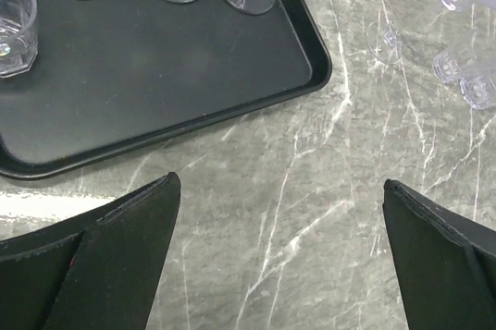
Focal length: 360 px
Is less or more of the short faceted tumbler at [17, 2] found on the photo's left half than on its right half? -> More
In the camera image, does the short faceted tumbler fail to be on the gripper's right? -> Yes
